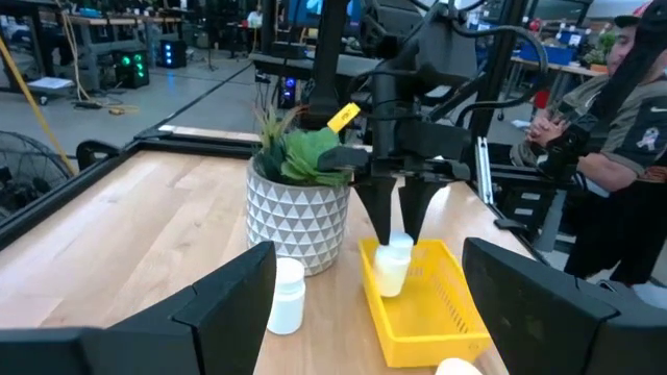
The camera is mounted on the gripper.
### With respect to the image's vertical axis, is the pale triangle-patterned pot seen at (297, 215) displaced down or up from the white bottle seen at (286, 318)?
up

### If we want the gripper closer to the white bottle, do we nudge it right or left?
left

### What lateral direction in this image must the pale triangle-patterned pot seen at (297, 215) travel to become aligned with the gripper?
right

